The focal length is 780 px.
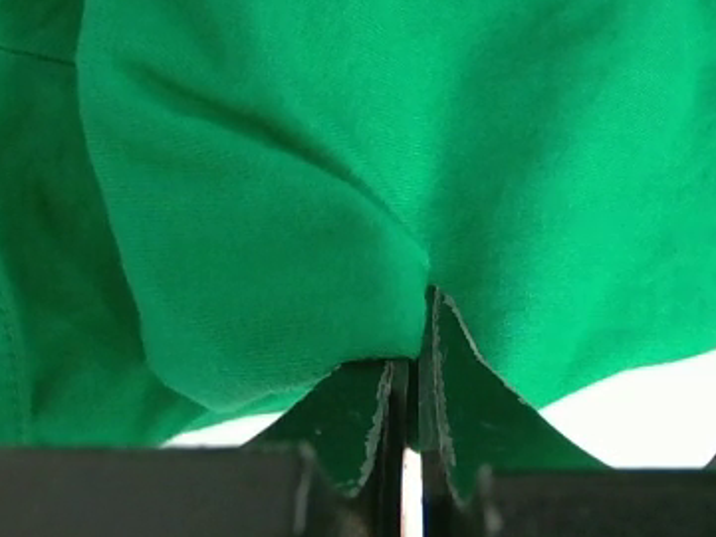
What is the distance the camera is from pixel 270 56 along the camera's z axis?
115 mm

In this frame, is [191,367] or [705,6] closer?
[191,367]

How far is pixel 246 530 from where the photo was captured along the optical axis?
1.32 inches

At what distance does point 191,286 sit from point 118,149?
0.078 feet

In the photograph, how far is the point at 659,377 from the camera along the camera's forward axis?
0.258 metres

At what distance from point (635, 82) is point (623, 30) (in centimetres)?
1.2

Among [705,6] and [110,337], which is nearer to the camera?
[110,337]

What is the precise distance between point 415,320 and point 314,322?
0.016 meters

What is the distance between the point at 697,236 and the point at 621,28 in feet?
0.220

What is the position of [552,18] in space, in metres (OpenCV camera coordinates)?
(0.041, -0.053, 0.158)

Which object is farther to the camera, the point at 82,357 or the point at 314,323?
the point at 82,357

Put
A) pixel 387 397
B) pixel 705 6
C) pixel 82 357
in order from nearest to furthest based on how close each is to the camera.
pixel 387 397
pixel 82 357
pixel 705 6

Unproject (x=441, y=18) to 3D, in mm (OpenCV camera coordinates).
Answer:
(16, -50, 151)

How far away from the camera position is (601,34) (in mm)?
160

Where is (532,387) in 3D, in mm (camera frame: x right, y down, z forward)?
(39, 26, 172)

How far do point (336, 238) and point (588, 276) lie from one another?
7.8cm

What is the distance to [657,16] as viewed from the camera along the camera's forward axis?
16.6 cm

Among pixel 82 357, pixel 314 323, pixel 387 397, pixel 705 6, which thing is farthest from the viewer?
pixel 705 6

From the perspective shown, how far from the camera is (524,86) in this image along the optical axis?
0.157 m

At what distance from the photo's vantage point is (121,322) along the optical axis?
0.153 m

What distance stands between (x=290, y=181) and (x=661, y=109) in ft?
0.341

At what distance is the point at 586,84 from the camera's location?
15.9 centimetres

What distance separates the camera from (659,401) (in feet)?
0.864
